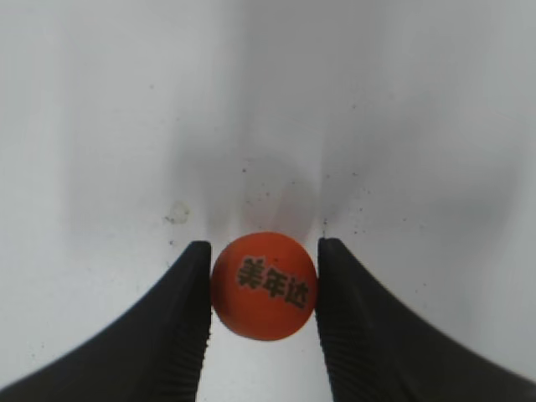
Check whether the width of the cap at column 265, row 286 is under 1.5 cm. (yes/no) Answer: No.
